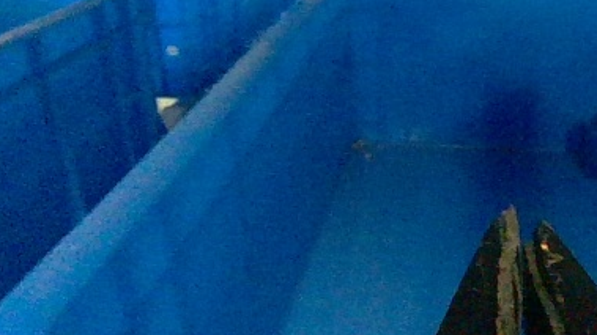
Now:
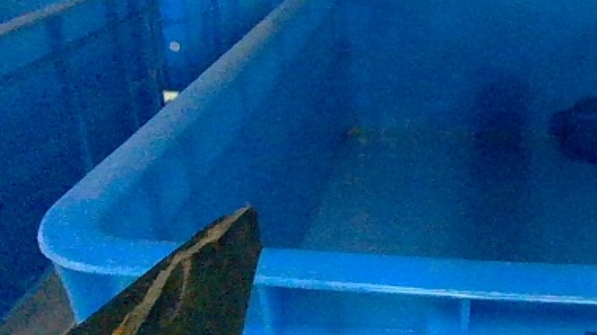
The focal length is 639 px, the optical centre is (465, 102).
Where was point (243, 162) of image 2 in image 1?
[234, 209]
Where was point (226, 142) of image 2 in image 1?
[213, 192]
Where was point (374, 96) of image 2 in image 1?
[380, 109]
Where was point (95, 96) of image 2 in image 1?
[82, 116]
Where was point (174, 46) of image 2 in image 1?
[171, 50]
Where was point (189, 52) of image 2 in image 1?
[188, 56]
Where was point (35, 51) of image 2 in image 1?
[13, 73]
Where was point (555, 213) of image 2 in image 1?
[572, 240]
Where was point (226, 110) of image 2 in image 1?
[213, 157]
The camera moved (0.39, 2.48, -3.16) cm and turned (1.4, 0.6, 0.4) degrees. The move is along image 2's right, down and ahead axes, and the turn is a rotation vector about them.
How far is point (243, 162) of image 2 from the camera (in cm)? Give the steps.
Same point in image 1: (234, 209)
Lens distortion: small
Corrected for the turn = (234, 209) rotated by (-1.4, -0.6, -0.4) degrees = (226, 227)
Parallax in y = 227 - 162 = 65 px
Pixels from centre = 227 - 102 = 125 px
Depth = (focal length · move down - pixels from centre · move ahead) / parallax = (639 · 2.48 - 125 · (-3.16)) / 65 = (1584.72 - (-395)) / 65 = 1979.72 / 65 = 30.5 cm
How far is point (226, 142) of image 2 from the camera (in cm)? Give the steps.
Same point in image 1: (213, 192)
Lens distortion: small
Corrected for the turn = (213, 192) rotated by (-1.4, -0.6, -0.4) degrees = (205, 210)
Parallax in y = 210 - 142 = 68 px
Pixels from centre = 210 - 102 = 108 px
Depth = (focal length · move down - pixels from centre · move ahead) / parallax = (639 · 2.48 - 108 · (-3.16)) / 68 = (1584.72 - (-341.28)) / 68 = 1926 / 68 = 28.3 cm
